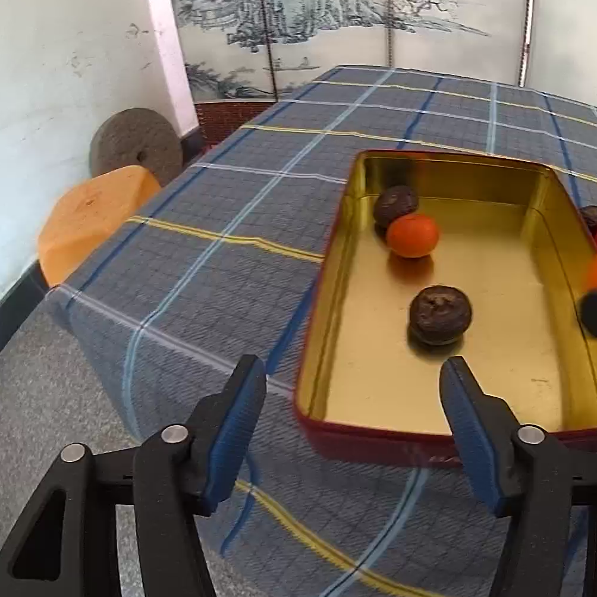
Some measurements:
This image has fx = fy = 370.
(1) In the real world, how wide is the fruit at (413, 235)?
Solution: Just about 3.8 cm.
(2) Guess how far the fruit at (413, 235) is from the lens.
Solution: About 25.4 cm from the camera.
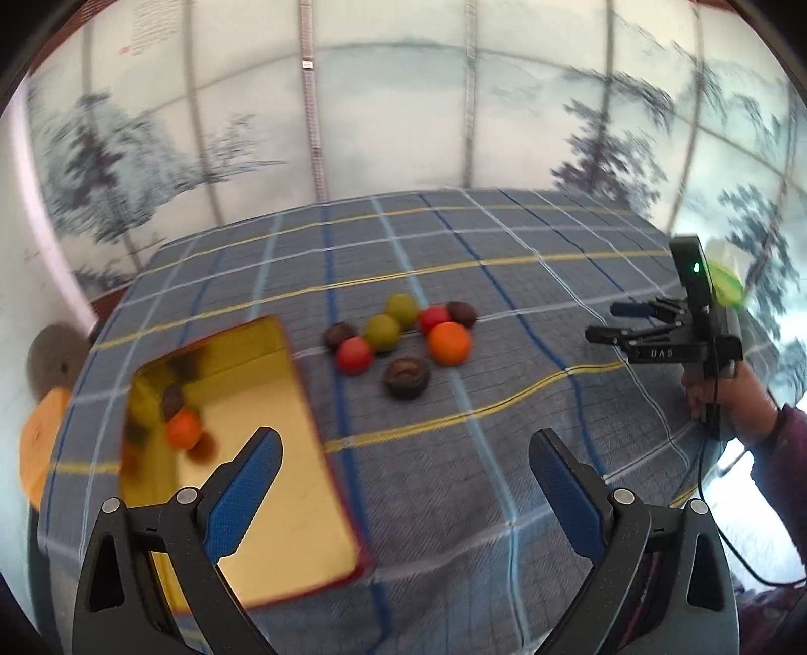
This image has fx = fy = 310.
(3) Guess how far the fruit at (449, 342) is from the lens.
Solution: About 27.5 cm from the camera.
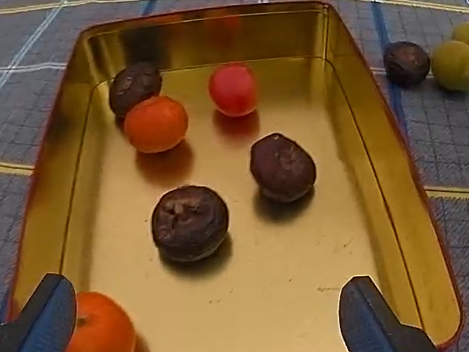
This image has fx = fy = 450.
(4) Guess how far the orange fruit at (156, 123) is from the lens.
Solution: About 25.3 cm from the camera.
